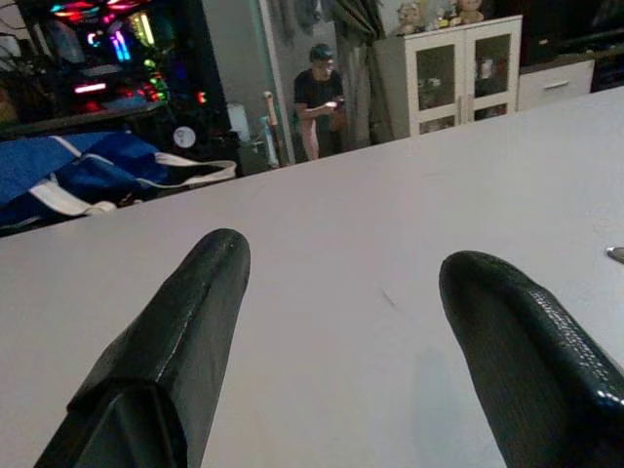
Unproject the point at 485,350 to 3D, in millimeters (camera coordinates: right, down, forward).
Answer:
(36, 25, 84)

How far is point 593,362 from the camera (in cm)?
6.1

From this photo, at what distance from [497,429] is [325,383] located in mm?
171

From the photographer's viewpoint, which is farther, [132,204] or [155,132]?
[155,132]

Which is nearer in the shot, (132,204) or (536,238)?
(536,238)

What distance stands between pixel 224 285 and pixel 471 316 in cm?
5.5

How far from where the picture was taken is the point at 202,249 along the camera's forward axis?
9.0 centimetres

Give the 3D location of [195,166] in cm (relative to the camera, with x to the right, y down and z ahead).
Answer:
(-24.4, -13.8, 81.2)

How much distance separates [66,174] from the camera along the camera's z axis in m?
0.713

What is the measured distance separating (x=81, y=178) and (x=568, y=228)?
766mm

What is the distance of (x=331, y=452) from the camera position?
0.647 feet

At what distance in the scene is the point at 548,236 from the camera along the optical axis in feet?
1.166

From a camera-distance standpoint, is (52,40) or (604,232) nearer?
(604,232)

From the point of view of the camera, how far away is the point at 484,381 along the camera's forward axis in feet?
0.279

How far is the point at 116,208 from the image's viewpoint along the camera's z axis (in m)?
0.653

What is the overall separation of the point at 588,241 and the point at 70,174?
786 millimetres

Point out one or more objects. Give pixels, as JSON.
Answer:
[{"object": "glowing computer", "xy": [106, 44]}, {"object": "glass-door cabinet", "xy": [459, 68]}]

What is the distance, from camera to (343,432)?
0.679 ft
